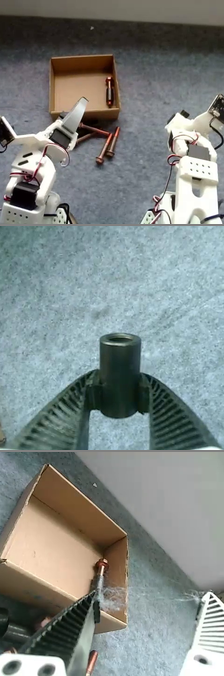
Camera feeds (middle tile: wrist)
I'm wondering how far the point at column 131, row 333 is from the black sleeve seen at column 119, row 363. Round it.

roughly 8 cm

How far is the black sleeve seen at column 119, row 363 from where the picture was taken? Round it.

roughly 11 cm

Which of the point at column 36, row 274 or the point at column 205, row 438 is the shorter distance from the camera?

the point at column 205, row 438

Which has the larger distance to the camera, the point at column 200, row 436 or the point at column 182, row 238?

the point at column 182, row 238

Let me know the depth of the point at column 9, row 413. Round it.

roughly 22 cm

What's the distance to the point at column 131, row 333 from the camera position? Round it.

roughly 19 cm

